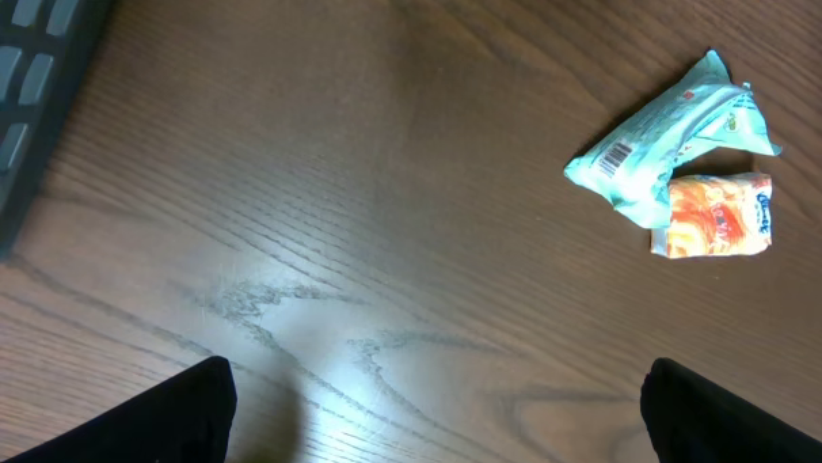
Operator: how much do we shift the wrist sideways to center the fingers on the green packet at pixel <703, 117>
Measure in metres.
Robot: right 0.159
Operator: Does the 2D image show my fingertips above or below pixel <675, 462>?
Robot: above
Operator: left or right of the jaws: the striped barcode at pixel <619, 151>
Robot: right
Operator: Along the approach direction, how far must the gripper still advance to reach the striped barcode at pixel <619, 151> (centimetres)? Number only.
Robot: 20.0
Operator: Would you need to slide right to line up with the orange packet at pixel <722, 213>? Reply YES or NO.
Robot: YES
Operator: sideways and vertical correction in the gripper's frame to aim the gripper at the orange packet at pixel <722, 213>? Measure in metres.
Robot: right 0.189, down 0.048
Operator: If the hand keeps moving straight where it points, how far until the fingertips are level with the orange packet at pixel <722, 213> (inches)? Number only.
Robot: 7.6
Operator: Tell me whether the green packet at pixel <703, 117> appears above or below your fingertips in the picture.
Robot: above
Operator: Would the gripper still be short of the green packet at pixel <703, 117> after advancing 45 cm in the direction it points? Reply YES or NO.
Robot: NO
